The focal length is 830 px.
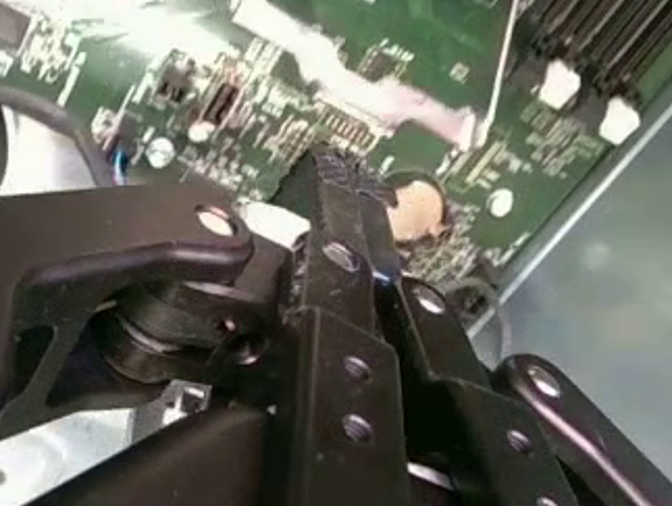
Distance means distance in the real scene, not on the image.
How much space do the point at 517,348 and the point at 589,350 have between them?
0.030 metres

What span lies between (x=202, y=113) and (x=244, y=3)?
3.0 centimetres

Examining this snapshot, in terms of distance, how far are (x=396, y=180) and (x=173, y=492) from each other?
17.8cm

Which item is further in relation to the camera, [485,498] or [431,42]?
[431,42]

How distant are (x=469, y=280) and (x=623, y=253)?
0.047 m

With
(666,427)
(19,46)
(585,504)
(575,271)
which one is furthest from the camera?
(575,271)

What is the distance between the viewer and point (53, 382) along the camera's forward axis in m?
0.098

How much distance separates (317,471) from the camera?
7.3 centimetres

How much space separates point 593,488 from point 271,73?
14.8 cm

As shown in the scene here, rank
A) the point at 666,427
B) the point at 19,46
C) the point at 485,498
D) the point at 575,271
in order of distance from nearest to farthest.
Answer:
the point at 485,498
the point at 666,427
the point at 19,46
the point at 575,271

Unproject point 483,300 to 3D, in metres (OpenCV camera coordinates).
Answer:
(0.045, 0.015, 0.259)

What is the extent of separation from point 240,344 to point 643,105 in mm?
165

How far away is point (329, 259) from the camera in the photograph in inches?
4.95

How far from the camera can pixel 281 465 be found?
0.075 metres

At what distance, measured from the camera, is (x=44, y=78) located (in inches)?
8.60

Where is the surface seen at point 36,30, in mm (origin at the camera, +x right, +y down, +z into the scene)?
(-79, -59, 211)

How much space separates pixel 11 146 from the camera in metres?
0.242

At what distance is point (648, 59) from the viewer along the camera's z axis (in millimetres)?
224

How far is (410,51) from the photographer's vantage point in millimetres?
222

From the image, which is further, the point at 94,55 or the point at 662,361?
the point at 94,55

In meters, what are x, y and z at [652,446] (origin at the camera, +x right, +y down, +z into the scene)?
(0.069, 0.042, 0.186)

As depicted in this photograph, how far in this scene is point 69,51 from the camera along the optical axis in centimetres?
21.5
